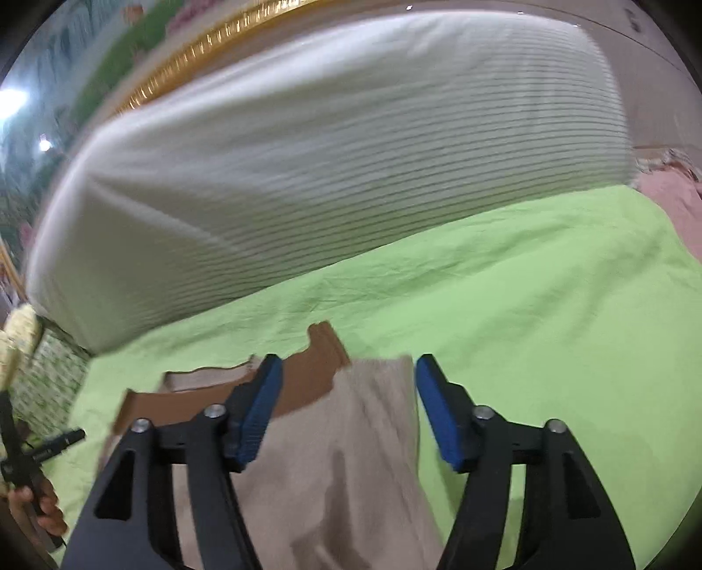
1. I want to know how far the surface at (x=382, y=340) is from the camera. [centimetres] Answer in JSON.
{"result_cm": 25.3}
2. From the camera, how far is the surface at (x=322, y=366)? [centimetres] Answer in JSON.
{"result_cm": 24.5}
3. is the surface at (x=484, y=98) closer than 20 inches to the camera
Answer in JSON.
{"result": true}
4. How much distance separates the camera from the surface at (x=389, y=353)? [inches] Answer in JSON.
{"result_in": 9.4}
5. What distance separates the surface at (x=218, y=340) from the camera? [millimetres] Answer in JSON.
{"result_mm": 338}
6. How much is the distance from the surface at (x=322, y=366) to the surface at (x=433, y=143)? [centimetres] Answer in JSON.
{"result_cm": 27.5}
